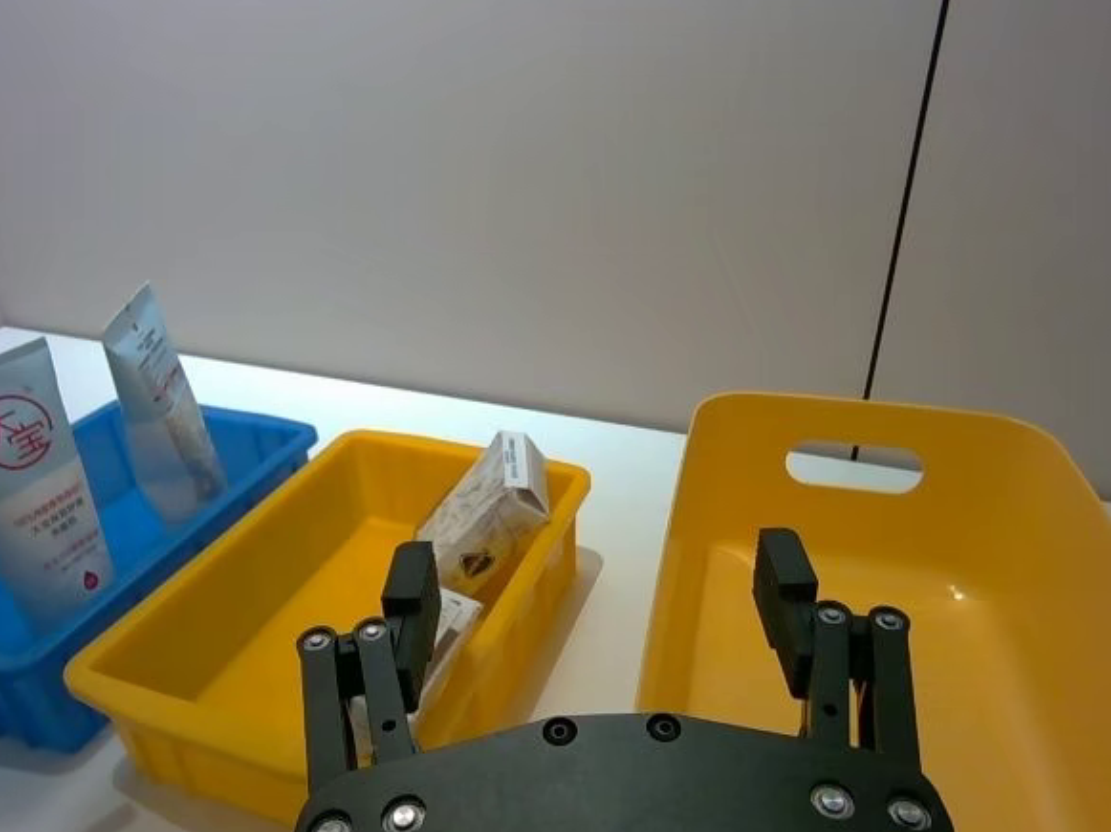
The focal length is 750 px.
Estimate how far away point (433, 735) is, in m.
0.306
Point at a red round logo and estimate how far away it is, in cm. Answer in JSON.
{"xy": [14, 433], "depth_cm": 36.5}
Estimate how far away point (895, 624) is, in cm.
15.3
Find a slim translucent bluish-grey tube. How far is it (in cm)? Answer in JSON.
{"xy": [159, 398], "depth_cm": 44.4}
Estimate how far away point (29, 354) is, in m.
0.363
